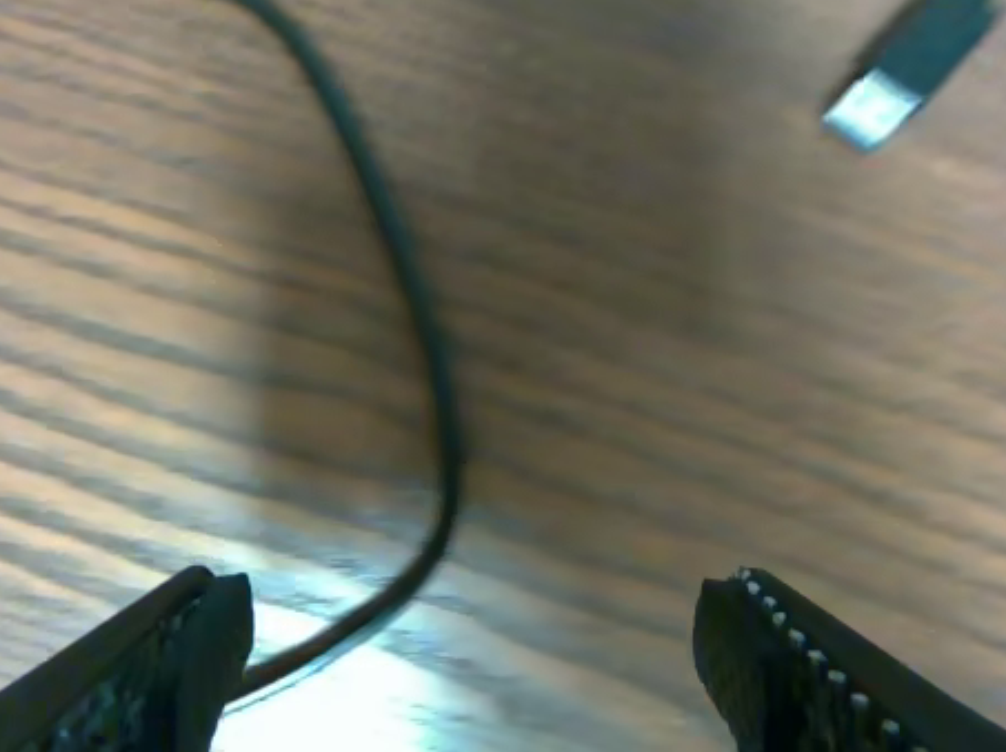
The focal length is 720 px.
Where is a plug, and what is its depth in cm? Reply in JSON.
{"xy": [896, 78], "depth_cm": 15.4}
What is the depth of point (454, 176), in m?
0.15
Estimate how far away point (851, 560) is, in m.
0.16
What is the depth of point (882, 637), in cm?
15.7
